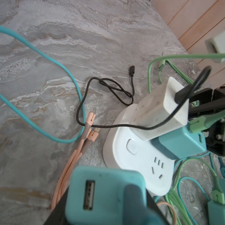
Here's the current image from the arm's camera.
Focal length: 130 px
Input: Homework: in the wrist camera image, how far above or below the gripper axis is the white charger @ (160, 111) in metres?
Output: up by 0.035 meters
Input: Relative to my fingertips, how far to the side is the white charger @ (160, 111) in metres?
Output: right by 0.056 meters
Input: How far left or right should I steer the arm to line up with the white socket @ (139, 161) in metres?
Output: right by 0.042 meters
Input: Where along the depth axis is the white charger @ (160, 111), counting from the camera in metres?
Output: 0.124 meters
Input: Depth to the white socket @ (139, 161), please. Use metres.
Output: 0.153 meters
